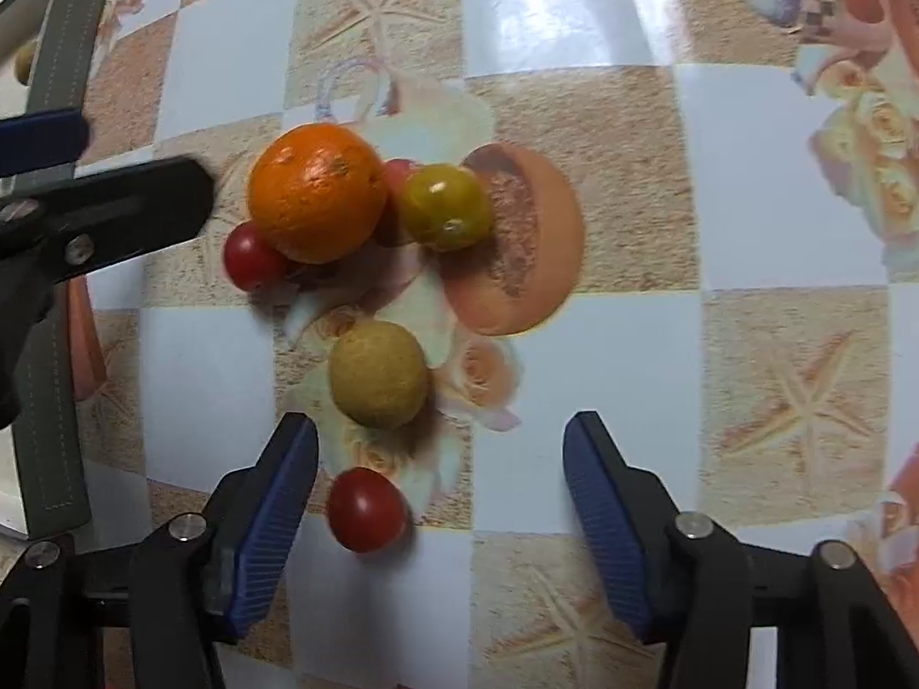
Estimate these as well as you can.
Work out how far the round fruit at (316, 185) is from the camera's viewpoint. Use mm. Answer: about 124 mm
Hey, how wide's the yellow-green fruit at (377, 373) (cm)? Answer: about 2.5 cm
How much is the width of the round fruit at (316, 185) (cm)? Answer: about 3.6 cm
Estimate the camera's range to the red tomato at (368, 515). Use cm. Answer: about 12.8 cm
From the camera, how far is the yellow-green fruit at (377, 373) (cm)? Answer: about 12.6 cm
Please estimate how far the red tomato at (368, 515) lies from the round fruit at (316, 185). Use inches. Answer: about 3.4 in
